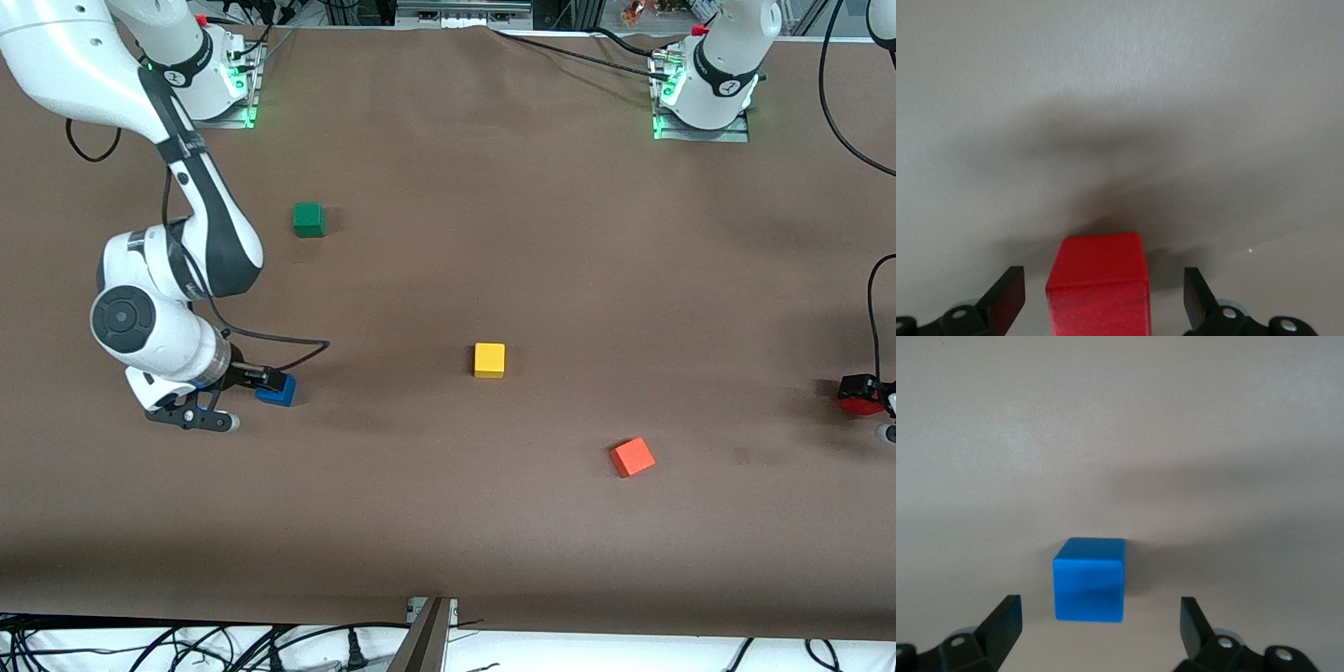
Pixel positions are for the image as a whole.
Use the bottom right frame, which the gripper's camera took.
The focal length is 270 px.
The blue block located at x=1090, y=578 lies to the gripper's left.
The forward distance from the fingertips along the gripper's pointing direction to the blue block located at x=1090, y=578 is 27 millimeters.
